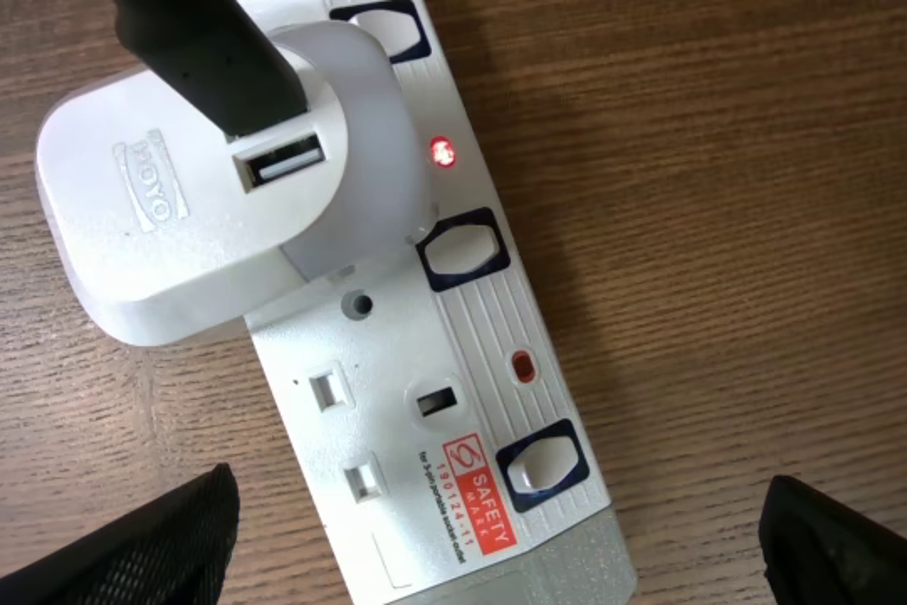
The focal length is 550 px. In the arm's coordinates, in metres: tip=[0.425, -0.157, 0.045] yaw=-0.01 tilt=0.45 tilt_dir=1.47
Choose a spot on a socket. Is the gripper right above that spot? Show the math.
Socket: pixel (456, 420)
Where the gripper would land: (494, 456)
Offset right in the picture ≈ -0.009 m
Offset up in the picture ≈ 0.008 m
Picture right, in the arm's axes = (cos(yaw), sin(yaw)) = (cos(-0.01), sin(-0.01)) = (1.000, -0.010)
Picture up, in the arm's axes = (-sin(yaw), cos(yaw)) = (0.010, 1.000)
Move = offset right × picture right + offset up × picture up = -0.009 × (1.000, -0.010) + 0.008 × (0.010, 1.000) = (-0.009, 0.008) m
Target = tip + move = (0.425, -0.157) + (-0.009, 0.008) = (0.416, -0.149) m
Length of the move = √((-0.009)² + 0.008²) = 0.012 m
Lined up (within 0.02 m)? 0.012 < 0.02, so yes
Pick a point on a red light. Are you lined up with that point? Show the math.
Red light: pixel (444, 155)
Where the gripper would land: (494, 456)
Offset right in the picture ≈ -0.012 m
Offset up in the picture ≈ 0.068 m
Picture right, in the arm's axes = (cos(yaw), sin(yaw)) = (cos(-0.01), sin(-0.01)) = (1.000, -0.010)
Picture up, in the arm's axes = (-sin(yaw), cos(yaw)) = (0.010, 1.000)
Move = offset right × picture right + offset up × picture up = -0.012 × (1.000, -0.010) + 0.068 × (0.010, 1.000) = (-0.011, 0.068) m
Target = tip + move = (0.425, -0.157) + (-0.011, 0.068) = (0.414, -0.089) m
Length of the move = √((-0.011)² + 0.068²) = 0.069 m
Lined up (within 0.02 m)? 0.069 ≥ 0.02, so no
